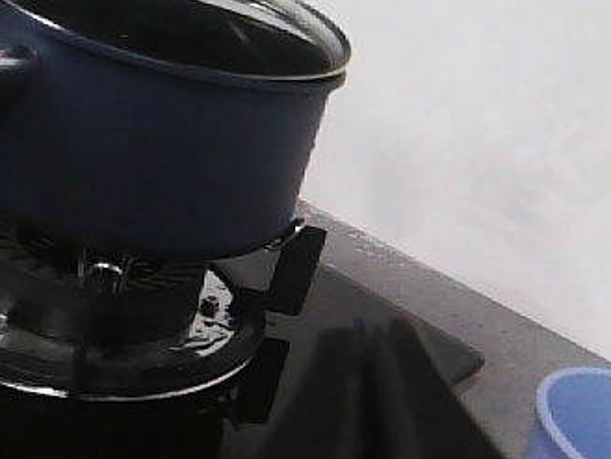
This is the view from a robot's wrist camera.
- From the viewpoint of this shot, is the surface at (x=251, y=199) under 30 inches away?
= yes
- Taking depth into account, what's the distance between the surface at (x=54, y=446) and the surface at (x=457, y=419) (inches)?
= 11.7
- How much distance separates the camera from the surface at (x=54, y=446) (inches)?
= 14.1
- the depth at the surface at (x=457, y=419) (inches)?
= 3.5
- how far away is the surface at (x=97, y=229) from the surface at (x=602, y=34)
In inches, please.
= 13.6
